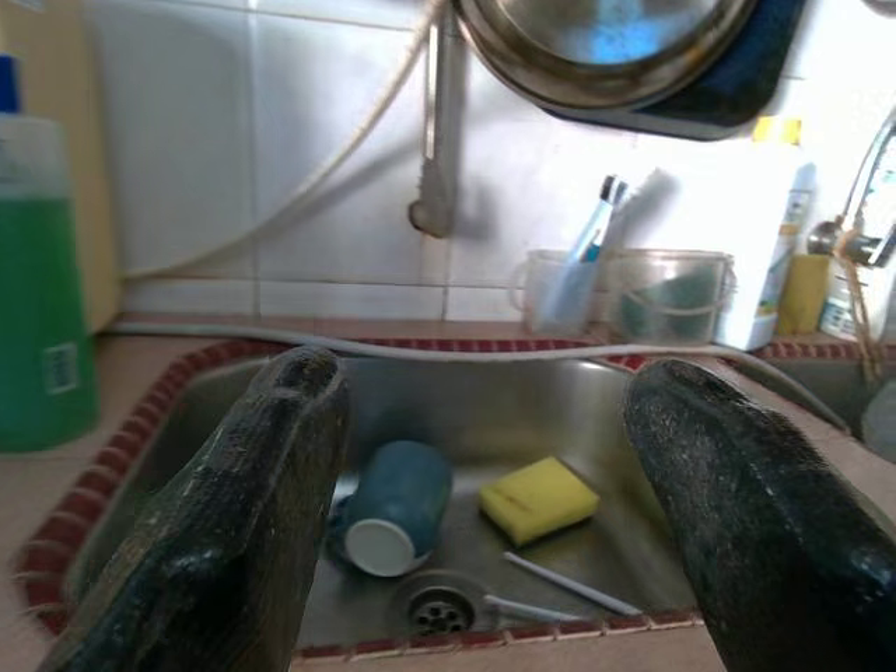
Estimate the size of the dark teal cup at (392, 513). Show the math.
Physical size ≈ 11.5 cm
Opposite edges: (357, 567), (436, 448)
Size in pixels = √((436 - 357)² + (567 - 448)²) = 143 px
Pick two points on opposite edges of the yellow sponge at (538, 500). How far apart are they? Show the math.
Physical size ≈ 7.0 cm
Opposite edges: (523, 466), (552, 533)
Size in pixels = √((552 - 523)² + (533 - 466)²) = 73 px
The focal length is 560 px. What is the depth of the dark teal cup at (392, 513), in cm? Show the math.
Distance from the camera = focal length · physical size / size in pixels = 560 · 11.5 / 143 = 45.0 cm
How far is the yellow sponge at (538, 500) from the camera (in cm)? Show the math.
Distance from the camera = focal length · physical size / size in pixels = 560 · 7.0 / 73 = 53.7 cm
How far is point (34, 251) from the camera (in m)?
0.275
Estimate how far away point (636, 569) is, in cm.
46.7
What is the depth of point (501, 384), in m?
0.524
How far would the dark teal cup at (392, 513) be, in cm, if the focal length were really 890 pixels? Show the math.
Distance from the camera = focal length · physical size / size in pixels = 890 · 11.5 / 143 = 71.6 cm
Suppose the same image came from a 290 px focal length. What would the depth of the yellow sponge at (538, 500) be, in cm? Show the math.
Distance from the camera = focal length · physical size / size in pixels = 290 · 7.0 / 73 = 27.8 cm
